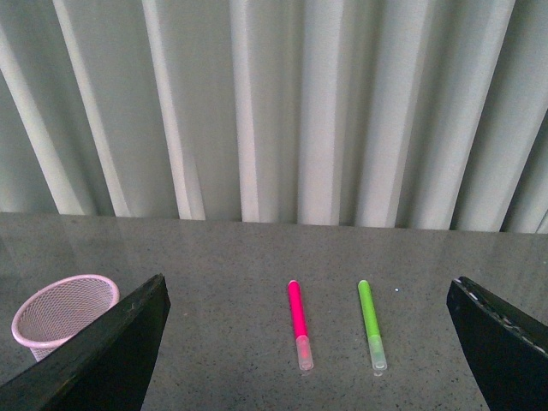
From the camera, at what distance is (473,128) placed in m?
0.53

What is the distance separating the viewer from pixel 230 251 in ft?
1.88

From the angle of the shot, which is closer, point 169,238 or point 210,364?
point 210,364

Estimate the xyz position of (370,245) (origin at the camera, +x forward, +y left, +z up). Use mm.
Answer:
(585, -164, -61)

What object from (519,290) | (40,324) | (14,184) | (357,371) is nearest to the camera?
(40,324)

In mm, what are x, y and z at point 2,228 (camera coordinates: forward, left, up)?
(639, 514, -35)

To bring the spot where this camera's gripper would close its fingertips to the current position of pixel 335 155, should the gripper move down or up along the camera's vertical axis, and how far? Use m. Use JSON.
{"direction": "up", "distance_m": 0.114}

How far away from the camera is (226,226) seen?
2.102ft

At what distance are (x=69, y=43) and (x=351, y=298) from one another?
21.52 inches

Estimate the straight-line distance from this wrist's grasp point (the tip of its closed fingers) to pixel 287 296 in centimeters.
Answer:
39.0

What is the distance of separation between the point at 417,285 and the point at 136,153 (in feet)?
1.71

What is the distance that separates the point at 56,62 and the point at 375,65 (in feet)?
1.72

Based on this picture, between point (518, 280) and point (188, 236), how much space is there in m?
0.53

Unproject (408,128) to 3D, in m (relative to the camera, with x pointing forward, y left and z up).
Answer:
(0.536, -0.211, 0.128)

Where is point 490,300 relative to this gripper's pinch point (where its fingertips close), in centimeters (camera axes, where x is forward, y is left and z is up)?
(-1.6, -4.6, 0.0)

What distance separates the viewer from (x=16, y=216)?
675 mm

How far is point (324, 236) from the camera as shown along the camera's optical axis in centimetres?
60.9

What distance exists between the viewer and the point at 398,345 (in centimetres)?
40.4

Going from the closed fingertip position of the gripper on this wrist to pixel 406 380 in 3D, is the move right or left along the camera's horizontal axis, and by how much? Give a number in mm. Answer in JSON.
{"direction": "right", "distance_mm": 134}

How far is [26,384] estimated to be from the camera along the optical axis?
0.200 ft

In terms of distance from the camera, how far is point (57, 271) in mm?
531

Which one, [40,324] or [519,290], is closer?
[40,324]

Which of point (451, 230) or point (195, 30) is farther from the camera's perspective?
point (451, 230)

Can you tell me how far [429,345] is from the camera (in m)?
0.40

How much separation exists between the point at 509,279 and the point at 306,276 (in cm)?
30.7

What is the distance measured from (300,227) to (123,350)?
1.861 ft

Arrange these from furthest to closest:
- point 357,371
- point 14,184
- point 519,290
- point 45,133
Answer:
point 14,184, point 45,133, point 519,290, point 357,371
